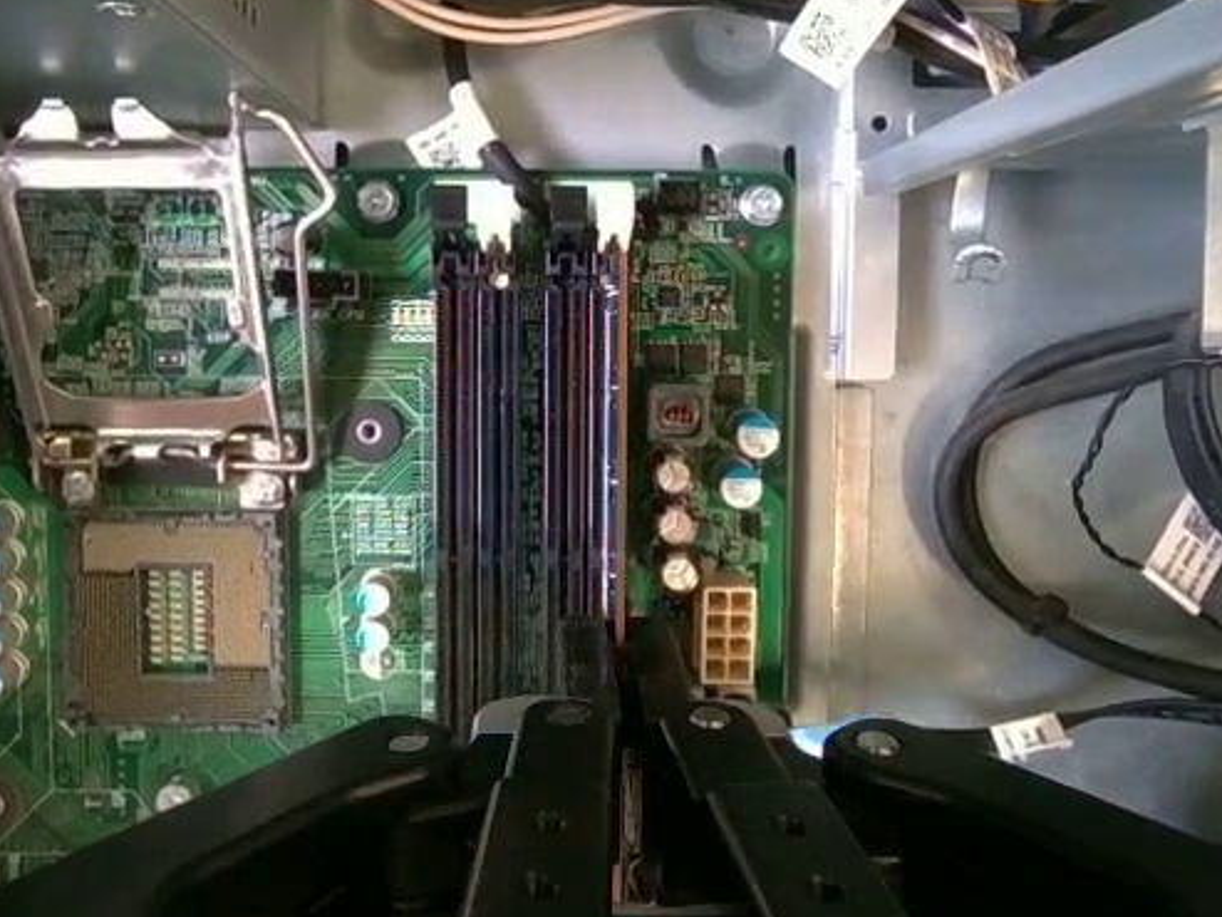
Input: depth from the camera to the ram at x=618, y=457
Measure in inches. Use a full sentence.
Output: The ram at x=618, y=457 sits 6.8 in from the camera.
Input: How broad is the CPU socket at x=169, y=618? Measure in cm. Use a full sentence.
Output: The width of the CPU socket at x=169, y=618 is 4.0 cm.
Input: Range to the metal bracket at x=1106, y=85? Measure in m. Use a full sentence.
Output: The depth of the metal bracket at x=1106, y=85 is 0.104 m.
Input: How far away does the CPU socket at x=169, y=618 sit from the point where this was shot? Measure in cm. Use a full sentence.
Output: From where the picture was taken, the CPU socket at x=169, y=618 is about 18.8 cm away.
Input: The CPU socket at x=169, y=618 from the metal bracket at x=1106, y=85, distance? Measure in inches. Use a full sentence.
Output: The segment joining the CPU socket at x=169, y=618 and the metal bracket at x=1106, y=85 has a length of 6.9 in.
